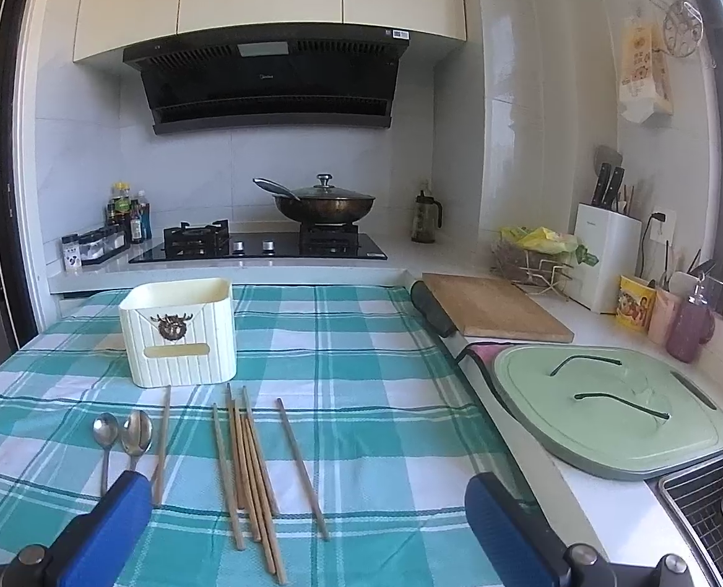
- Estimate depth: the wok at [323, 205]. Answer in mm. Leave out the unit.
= 1088
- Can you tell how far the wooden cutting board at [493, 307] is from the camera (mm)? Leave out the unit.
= 671
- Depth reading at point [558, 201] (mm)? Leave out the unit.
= 944
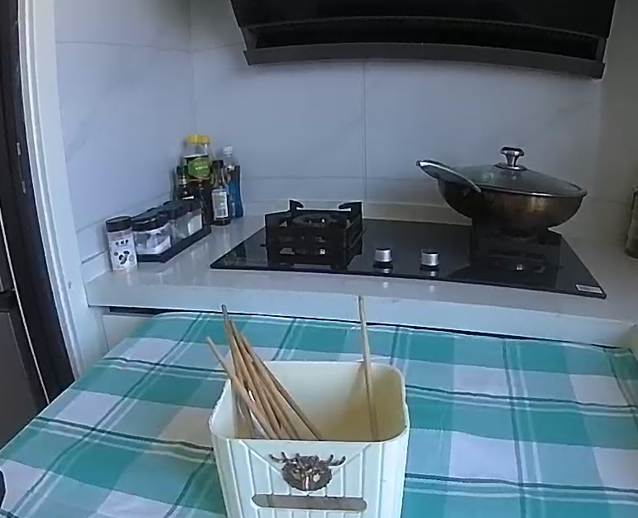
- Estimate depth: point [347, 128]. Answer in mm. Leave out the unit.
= 1347
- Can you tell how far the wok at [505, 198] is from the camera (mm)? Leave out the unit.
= 901
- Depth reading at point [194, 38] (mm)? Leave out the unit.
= 1360
